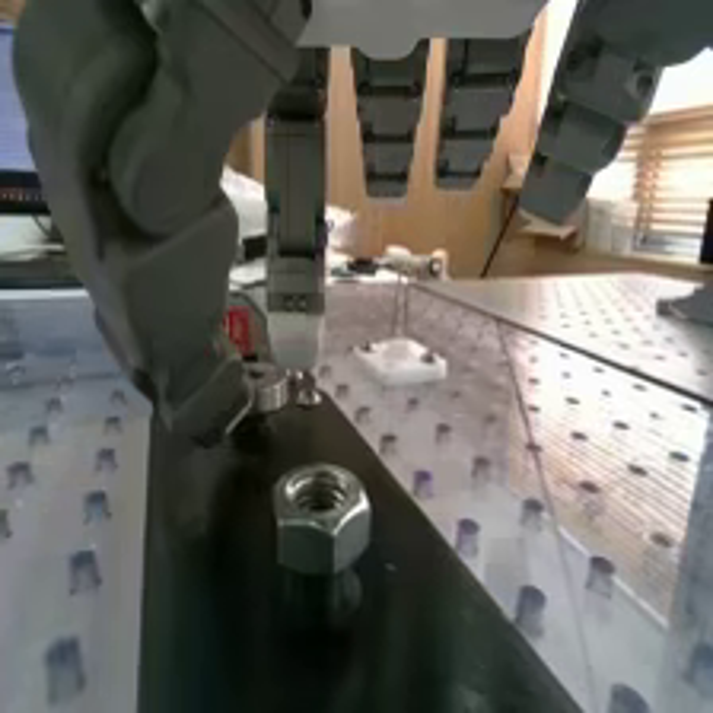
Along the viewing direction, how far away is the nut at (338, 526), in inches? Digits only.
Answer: 3.2
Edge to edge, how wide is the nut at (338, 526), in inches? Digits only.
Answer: 0.7
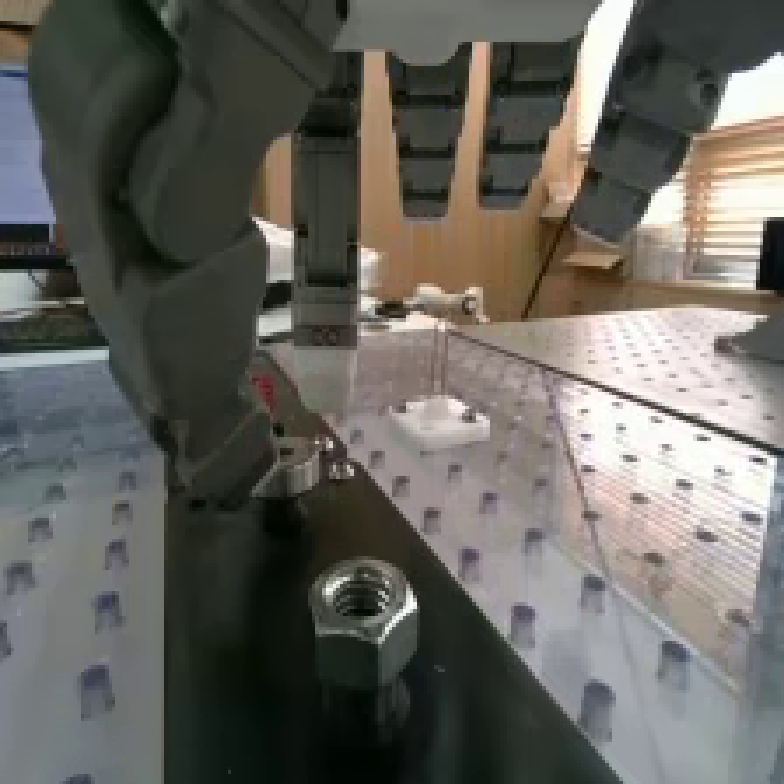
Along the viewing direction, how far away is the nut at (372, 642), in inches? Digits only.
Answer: 3.1
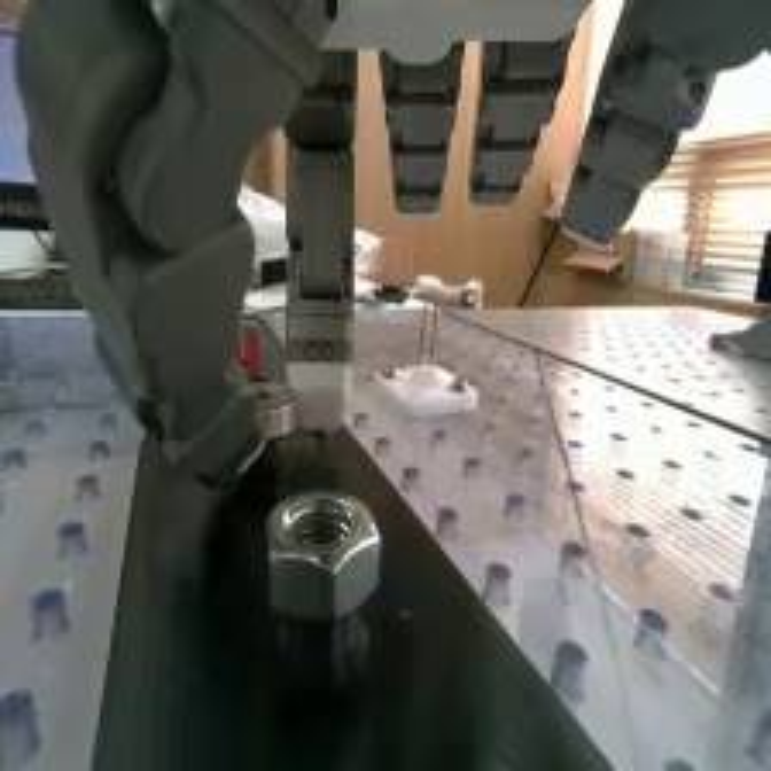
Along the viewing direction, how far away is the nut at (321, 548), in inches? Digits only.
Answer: 2.9
